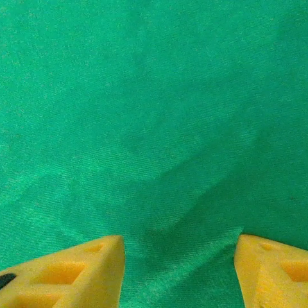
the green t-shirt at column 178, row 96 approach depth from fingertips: 0.024 m
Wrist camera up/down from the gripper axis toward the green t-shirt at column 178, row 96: up
